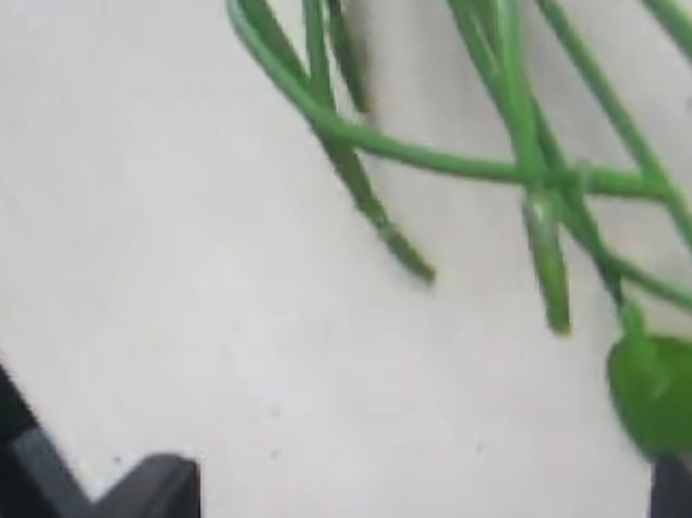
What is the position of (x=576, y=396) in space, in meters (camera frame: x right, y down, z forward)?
(0.048, 0.028, 0.217)

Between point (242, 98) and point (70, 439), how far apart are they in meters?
0.08

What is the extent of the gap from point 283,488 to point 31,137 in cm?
8.9

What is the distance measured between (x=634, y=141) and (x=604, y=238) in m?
0.02

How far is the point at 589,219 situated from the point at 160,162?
8.5cm

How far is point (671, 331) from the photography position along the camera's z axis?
208 mm

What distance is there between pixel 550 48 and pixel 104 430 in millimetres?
123

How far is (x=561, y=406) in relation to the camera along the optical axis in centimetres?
21.8

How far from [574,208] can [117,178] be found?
0.09 m

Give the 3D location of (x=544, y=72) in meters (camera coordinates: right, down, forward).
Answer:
(0.038, -0.036, 0.202)

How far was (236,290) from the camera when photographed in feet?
0.72

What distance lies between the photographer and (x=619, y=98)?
201mm

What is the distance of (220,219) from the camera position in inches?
8.50

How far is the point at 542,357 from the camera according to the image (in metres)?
0.22

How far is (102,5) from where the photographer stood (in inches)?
8.21

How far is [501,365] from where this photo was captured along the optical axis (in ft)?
0.71

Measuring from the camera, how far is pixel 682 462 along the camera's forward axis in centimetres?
11.1

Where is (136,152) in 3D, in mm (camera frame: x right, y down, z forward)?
(-41, -21, 215)
